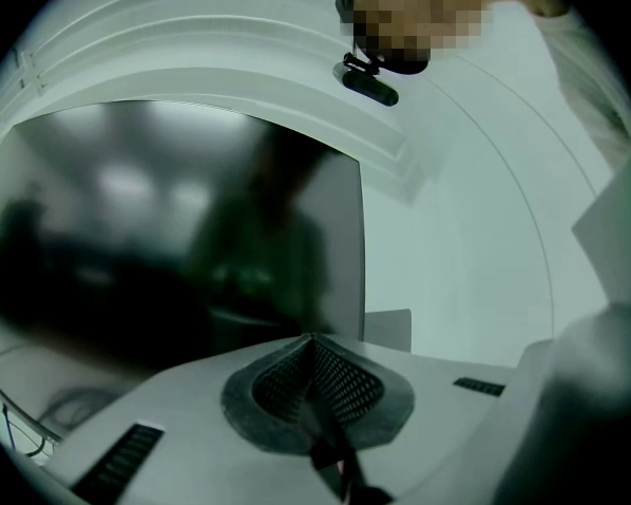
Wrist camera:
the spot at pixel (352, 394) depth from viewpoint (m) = 0.066
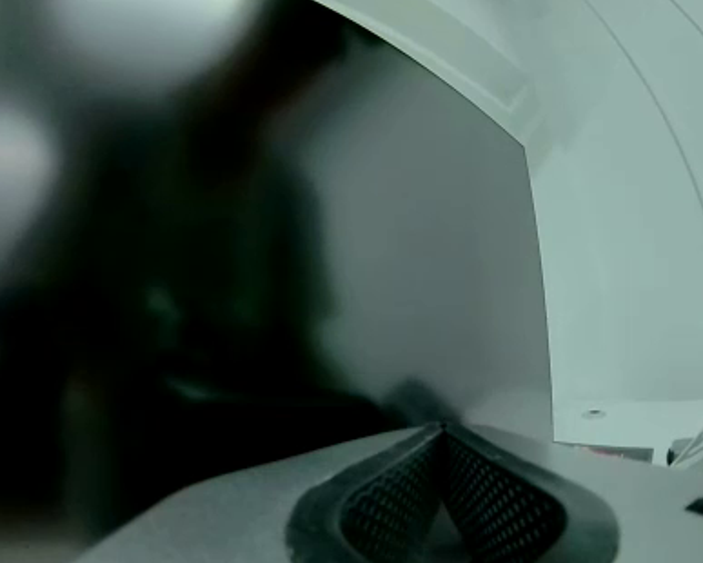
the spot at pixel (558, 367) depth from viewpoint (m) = 0.629
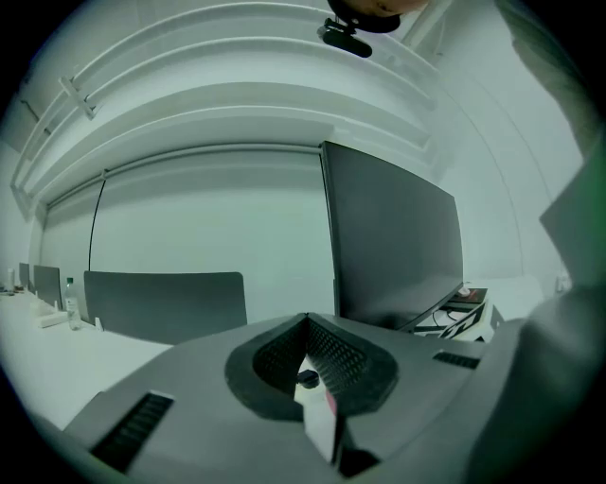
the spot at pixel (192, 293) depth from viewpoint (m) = 0.374
